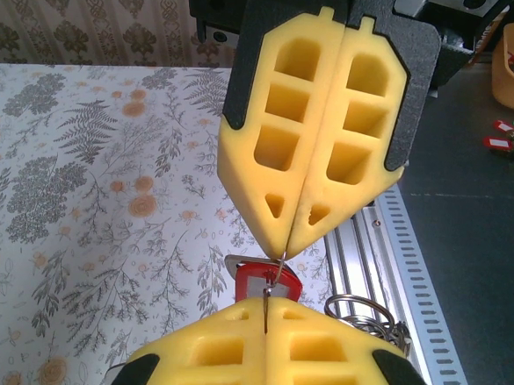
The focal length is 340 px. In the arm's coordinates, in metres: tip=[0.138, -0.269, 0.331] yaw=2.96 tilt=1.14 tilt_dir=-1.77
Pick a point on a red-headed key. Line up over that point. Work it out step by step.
Red-headed key: at (270, 281)
Going straight down, the gripper lands: below the image
Gap right in the image ≈ 0.001 m
Gap up in the image ≈ 0.009 m
Image right, in the arm's axes = (cos(yaw), sin(yaw)) = (cos(2.96), sin(2.96)) = (-0.984, 0.181)
Image up, in the arm's axes = (-sin(yaw), cos(yaw)) = (-0.181, -0.984)
Move = gap right × image right + gap up × image up = 0.001 × (-0.984, 0.181) + 0.009 × (-0.181, -0.984) = (-0.003, -0.009) m
New position = tip + move = (0.138, -0.269) + (-0.003, -0.009) = (0.135, -0.278) m
Distance to move = √((-0.003)² + (-0.009)²) = 0.009 m
Already lined up (within 0.02 m)? 0.009 < 0.02, so yes
